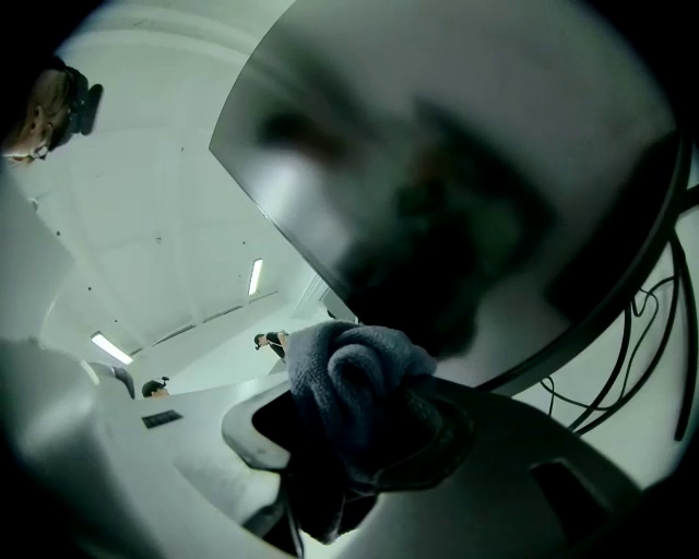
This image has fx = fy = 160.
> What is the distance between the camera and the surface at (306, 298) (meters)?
Close to 4.486 meters.
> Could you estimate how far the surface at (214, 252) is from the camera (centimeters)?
Maybe 258.5 centimeters.
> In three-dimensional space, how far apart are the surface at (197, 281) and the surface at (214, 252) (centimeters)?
Approximately 75.5 centimeters.
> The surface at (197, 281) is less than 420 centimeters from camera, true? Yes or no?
Yes.
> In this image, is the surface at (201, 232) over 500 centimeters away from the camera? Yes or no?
No.
